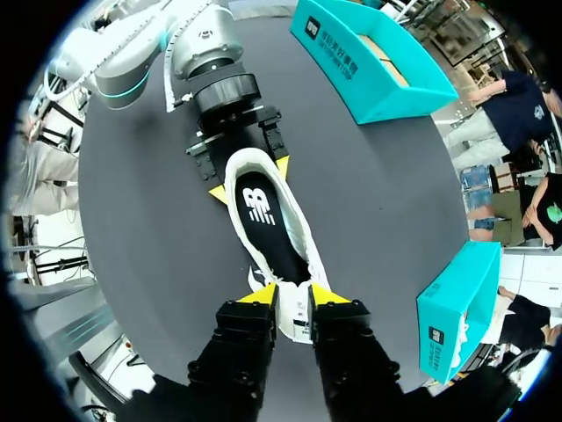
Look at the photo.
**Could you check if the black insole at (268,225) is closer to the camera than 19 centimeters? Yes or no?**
no

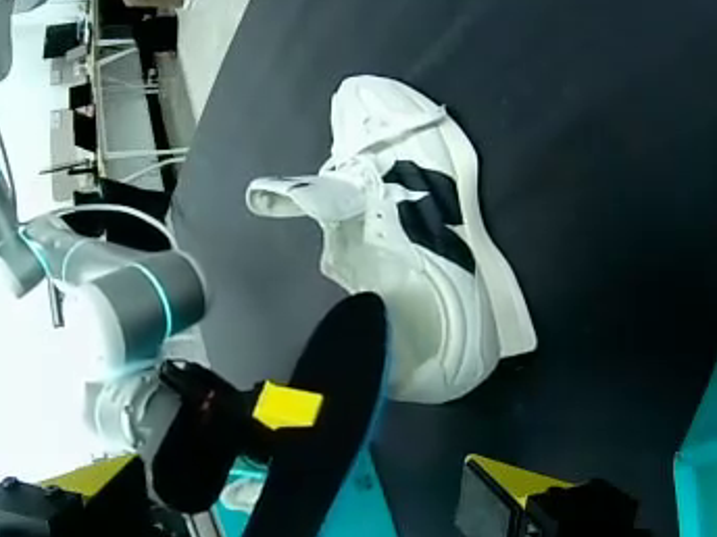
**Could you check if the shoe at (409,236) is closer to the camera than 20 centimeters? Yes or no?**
no

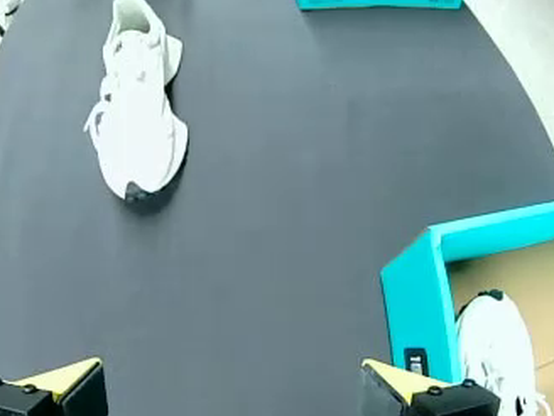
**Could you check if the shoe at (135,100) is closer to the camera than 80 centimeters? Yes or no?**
yes

